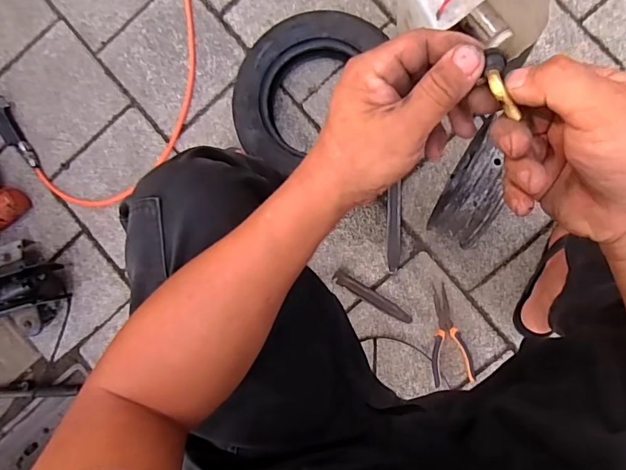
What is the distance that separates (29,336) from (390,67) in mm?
925

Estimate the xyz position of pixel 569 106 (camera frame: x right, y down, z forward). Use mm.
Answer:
(142, -71, 233)

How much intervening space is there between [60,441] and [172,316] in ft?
0.33

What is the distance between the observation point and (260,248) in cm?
31.2

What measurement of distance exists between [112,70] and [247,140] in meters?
0.35

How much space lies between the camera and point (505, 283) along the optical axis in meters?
0.82

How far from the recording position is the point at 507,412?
0.44 meters

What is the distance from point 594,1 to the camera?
31.01 inches

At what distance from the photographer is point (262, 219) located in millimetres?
320

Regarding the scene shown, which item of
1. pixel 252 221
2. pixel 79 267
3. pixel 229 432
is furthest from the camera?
pixel 79 267

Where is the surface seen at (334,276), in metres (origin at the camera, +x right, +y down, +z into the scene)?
(0.045, 0.082, 0.868)

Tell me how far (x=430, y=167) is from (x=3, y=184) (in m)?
0.86

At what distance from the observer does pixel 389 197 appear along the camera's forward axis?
0.85 metres

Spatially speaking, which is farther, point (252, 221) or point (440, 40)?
point (252, 221)

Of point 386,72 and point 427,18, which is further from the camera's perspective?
point 427,18

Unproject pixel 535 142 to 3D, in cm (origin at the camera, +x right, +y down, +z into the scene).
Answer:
(15.0, -6.2, 28.4)

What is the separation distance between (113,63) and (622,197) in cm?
95.8

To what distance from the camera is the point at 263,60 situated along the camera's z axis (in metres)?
0.81

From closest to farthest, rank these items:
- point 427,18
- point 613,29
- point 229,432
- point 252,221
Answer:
point 252,221, point 229,432, point 427,18, point 613,29

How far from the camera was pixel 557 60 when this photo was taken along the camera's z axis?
232 millimetres

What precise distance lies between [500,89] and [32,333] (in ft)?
3.13

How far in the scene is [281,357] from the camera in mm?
446

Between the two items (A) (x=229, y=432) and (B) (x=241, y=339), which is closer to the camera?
(B) (x=241, y=339)
